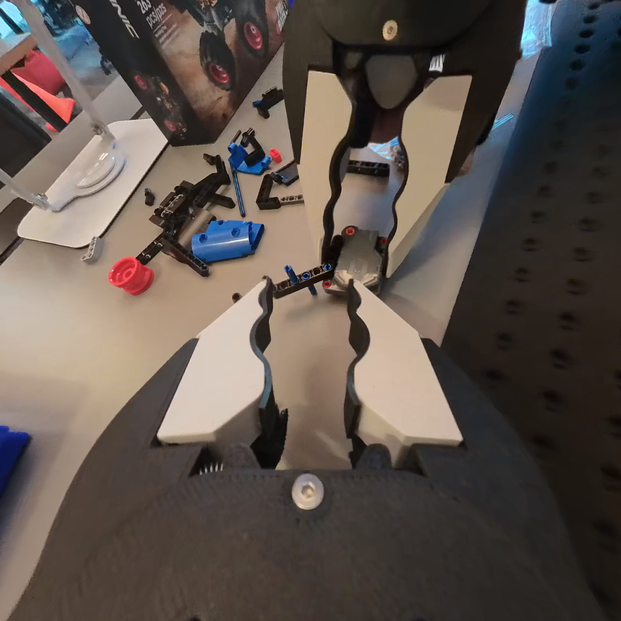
measured depth of the spot at pixel column 339, row 564 (centimeters): 4.1
the spot at pixel column 22, row 473 / the spot at pixel column 315, row 35 distance (centimeters): 34.3
depth at the spot at pixel column 22, row 473 (centimeters): 19.9
sensor-to-spot at pixel column 317, row 321 distance (centimeters): 19.0
viewer distance to the spot at pixel column 333, row 164 (centimeters): 14.3
viewer distance to the spot at pixel column 315, row 35 (centimeters): 11.7
distance from camera to the spot at pixel column 227, row 144 (centimeters): 31.5
lens-to-spot at pixel column 513, row 173 distance (centimeters): 18.2
